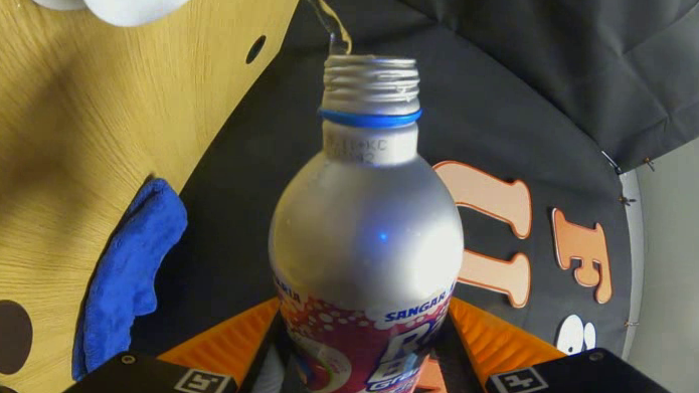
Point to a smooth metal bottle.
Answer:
(366,238)

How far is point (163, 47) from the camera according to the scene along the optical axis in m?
0.217

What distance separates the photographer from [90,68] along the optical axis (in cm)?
14.2

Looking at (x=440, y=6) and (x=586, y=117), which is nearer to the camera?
(x=440, y=6)

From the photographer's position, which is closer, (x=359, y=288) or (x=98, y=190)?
(x=359, y=288)

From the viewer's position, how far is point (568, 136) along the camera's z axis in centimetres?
80.3

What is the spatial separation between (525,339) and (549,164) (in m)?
0.842

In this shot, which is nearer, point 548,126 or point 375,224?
point 375,224

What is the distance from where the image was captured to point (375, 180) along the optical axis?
79 millimetres

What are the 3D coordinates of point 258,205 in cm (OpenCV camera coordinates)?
(-13.5, 1.8, 47.3)

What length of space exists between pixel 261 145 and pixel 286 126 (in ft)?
0.198

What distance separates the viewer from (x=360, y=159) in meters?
0.079

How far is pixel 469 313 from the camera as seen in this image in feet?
0.376

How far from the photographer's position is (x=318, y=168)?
0.281 ft

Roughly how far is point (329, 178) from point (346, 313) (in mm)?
40

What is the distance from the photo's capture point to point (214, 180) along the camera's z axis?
18.37 inches

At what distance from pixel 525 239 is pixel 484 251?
0.149 metres

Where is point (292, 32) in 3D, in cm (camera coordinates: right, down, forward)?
(-12.1, -37.4, 57.4)
